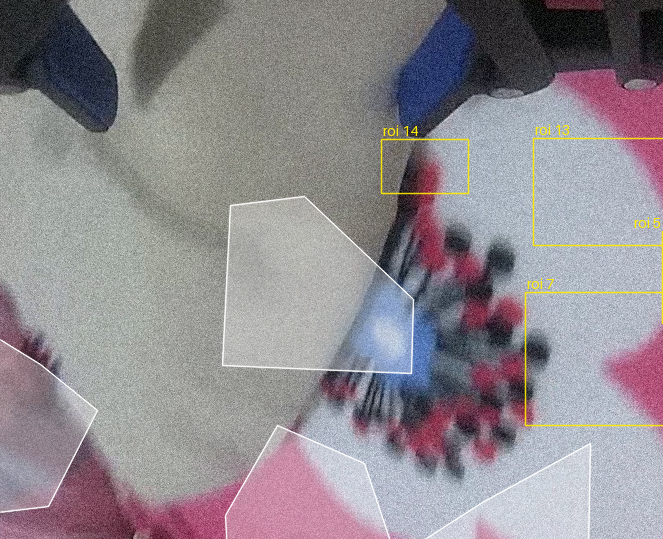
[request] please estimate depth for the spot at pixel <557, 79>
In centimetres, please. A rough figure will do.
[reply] 15
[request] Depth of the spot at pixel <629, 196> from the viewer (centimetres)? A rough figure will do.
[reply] 15
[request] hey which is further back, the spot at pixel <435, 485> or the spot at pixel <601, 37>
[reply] spot at pixel <435, 485>
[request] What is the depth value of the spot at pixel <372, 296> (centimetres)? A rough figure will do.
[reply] 24
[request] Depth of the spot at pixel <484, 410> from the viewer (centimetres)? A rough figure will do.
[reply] 22
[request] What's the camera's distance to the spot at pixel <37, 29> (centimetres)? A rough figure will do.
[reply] 7
